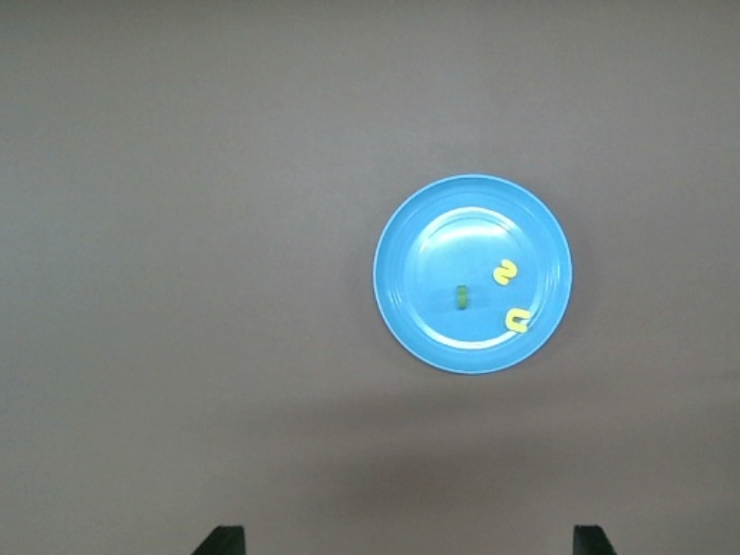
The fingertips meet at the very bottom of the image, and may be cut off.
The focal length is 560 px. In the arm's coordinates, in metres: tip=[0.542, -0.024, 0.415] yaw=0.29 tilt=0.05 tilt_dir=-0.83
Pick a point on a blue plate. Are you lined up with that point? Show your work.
Blue plate: pixel (472, 257)
Spot straight below the gripper: (427, 334)
Error right in the image ≈ 0.048 m
Error up in the image ≈ 0.077 m
Image right, in the arm's axes = (cos(yaw), sin(yaw)) = (cos(0.29), sin(0.29)) = (0.958, 0.286)
Image up, in the arm's axes = (-sin(yaw), cos(yaw)) = (-0.286, 0.958)
Move = error right · image right + error up · image up = 0.048 · (0.958, 0.286) + 0.077 · (-0.286, 0.958) = (0.024, 0.087) m
Target = tip + move = (0.542, -0.024) + (0.024, 0.087) = (0.566, 0.063) m
Distance to move = √(0.024² + 0.087²) = 0.090 m
Lined up (within 0.02 m)? 0.090 ≥ 0.02, so no
